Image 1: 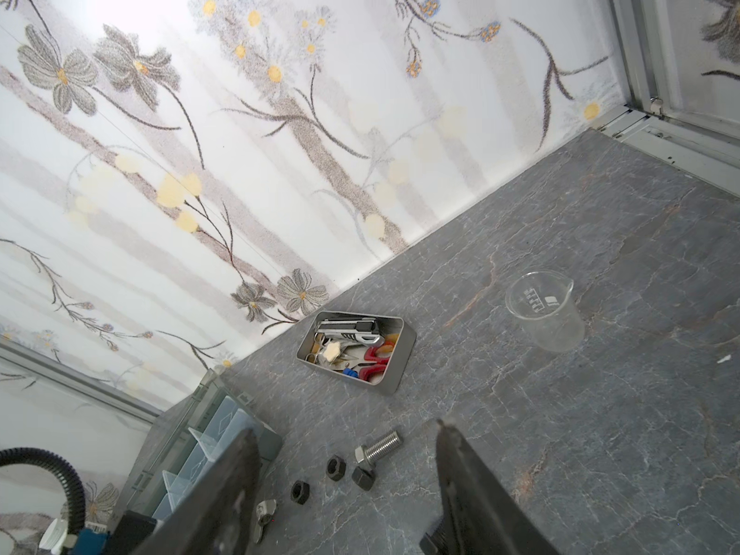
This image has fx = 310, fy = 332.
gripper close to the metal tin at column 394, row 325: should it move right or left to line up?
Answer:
right
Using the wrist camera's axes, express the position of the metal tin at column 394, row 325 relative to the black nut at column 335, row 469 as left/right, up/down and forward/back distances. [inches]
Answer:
right by 3.1 inches; up by 5.8 inches; forward by 2.5 inches
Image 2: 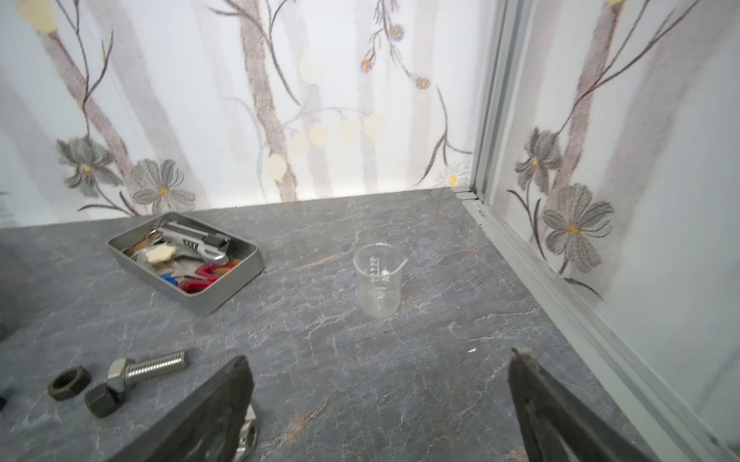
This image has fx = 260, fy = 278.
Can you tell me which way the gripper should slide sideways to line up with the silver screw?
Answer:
left
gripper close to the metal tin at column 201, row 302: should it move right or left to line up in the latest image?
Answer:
left
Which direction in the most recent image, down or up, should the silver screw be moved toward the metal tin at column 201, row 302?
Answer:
up
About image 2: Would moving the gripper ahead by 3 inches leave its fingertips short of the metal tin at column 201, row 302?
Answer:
yes
